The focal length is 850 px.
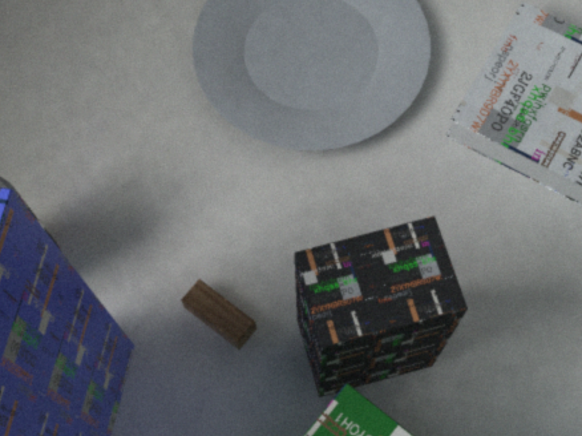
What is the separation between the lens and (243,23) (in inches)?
31.86

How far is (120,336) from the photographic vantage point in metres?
0.648

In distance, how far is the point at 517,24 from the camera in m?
0.774

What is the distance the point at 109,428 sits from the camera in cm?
66.0

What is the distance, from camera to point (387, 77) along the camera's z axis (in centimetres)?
78.0

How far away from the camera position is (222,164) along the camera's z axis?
29.93 inches

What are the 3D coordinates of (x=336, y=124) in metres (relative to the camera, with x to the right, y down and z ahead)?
(0.041, -0.083, 0.761)

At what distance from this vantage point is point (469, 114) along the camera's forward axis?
74.0cm

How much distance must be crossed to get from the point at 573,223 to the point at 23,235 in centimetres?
48.2

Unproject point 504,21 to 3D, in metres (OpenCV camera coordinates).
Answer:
(0.201, -0.184, 0.812)

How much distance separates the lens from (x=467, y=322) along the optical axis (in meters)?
0.700

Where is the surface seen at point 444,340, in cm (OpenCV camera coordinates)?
(11.0, 8.8, 60.6)

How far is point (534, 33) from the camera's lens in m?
0.770
